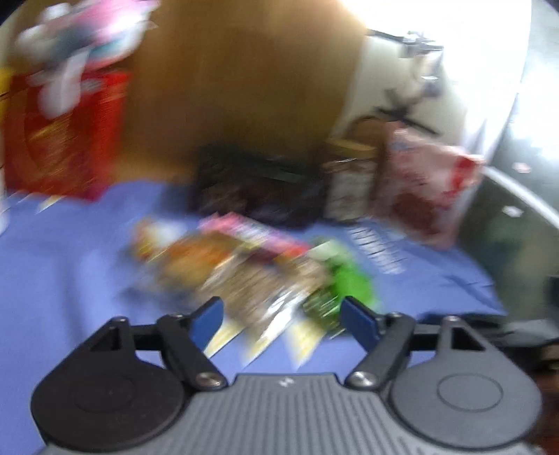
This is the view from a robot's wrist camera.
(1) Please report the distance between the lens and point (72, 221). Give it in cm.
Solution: Roughly 26.0 cm
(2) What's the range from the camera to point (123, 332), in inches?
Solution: Roughly 3.0 in
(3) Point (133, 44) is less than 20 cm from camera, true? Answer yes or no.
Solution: No
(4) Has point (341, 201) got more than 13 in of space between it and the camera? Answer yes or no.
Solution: Yes
